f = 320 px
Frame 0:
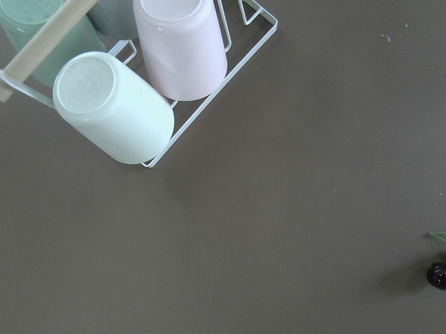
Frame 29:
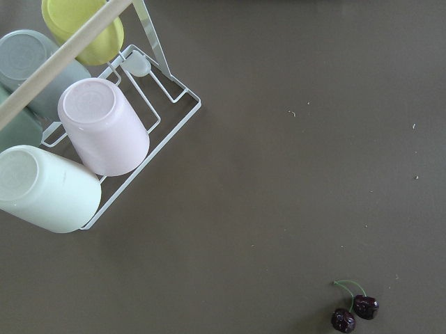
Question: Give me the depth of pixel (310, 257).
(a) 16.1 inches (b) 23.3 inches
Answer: (a)

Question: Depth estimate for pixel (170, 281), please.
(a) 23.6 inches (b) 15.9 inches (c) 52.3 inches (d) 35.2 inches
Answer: (b)

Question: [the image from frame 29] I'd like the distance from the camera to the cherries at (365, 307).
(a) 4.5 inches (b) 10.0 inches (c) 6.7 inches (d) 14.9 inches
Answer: (d)

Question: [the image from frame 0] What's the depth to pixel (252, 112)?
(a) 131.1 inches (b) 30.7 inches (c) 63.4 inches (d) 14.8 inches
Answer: (d)

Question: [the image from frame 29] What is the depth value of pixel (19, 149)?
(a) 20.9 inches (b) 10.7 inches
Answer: (b)

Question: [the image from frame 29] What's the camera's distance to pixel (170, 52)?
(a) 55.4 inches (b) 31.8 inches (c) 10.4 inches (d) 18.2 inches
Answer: (d)

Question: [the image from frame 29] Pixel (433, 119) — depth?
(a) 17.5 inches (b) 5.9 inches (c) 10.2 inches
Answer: (a)

